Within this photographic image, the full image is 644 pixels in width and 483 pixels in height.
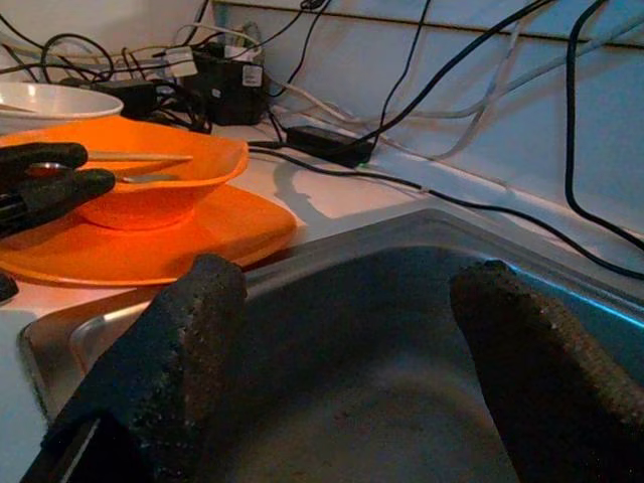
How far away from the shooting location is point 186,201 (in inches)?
12.36

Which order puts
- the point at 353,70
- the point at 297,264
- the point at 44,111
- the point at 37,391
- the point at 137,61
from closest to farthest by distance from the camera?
1. the point at 37,391
2. the point at 297,264
3. the point at 44,111
4. the point at 353,70
5. the point at 137,61

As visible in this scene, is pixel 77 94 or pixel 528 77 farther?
pixel 77 94

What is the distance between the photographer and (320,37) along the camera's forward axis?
62.7 cm

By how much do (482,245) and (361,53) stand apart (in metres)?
0.328

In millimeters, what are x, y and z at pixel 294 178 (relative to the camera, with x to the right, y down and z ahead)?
(-33, -74, 514)

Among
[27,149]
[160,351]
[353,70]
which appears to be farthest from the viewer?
[353,70]

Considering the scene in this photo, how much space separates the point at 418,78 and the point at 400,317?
30.0 centimetres

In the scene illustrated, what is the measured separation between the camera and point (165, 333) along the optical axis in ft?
0.215

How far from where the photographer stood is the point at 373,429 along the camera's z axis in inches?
15.42

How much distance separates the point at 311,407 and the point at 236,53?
58.5 centimetres

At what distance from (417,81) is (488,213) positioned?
7.44 inches

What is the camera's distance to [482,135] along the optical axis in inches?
18.56

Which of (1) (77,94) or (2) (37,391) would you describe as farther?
(1) (77,94)

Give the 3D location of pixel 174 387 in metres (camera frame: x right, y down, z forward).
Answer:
(-0.022, 0.023, 0.061)

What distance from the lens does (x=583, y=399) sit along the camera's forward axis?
63 millimetres

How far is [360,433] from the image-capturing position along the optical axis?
0.386m

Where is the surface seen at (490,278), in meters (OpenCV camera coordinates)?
(0.037, 0.009, 0.087)

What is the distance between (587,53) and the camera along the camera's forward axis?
0.373m

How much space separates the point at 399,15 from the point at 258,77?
294mm

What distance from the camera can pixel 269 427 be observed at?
13.79 inches

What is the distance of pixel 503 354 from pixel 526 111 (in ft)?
1.382

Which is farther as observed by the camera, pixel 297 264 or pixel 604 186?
pixel 604 186
